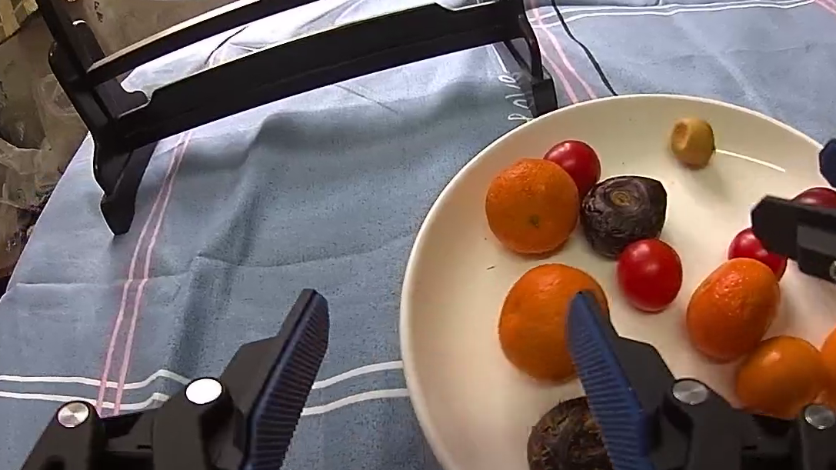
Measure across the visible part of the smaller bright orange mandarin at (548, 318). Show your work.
Actual span ≈ 4.4 cm
Edge pixels: (522, 371), (574, 267)
Span in the image = √((574 − 522)² + (371 − 267)²) = 116 px
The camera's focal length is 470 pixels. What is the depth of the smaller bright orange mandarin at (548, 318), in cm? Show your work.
Distance = focal length × actual span ÷ span in the image = 470 × 4.4 ÷ 116 = 17.8 cm
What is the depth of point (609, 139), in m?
0.259
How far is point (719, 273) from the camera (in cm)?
16.4
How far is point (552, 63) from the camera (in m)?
0.365
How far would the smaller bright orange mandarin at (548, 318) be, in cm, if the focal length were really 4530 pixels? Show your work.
Distance = focal length × actual span ÷ span in the image = 4530 × 4.4 ÷ 116 = 171.8 cm
